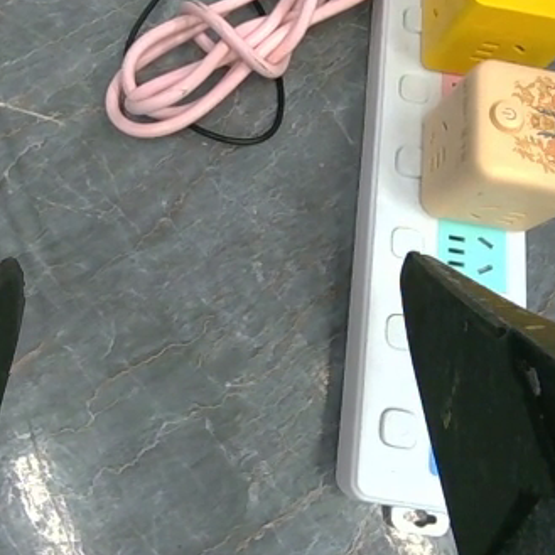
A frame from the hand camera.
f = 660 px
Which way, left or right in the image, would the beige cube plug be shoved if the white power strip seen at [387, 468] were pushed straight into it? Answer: right
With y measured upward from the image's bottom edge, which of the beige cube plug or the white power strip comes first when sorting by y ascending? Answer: the white power strip
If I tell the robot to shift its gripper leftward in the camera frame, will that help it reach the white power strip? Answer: no
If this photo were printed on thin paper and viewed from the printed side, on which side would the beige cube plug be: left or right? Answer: right
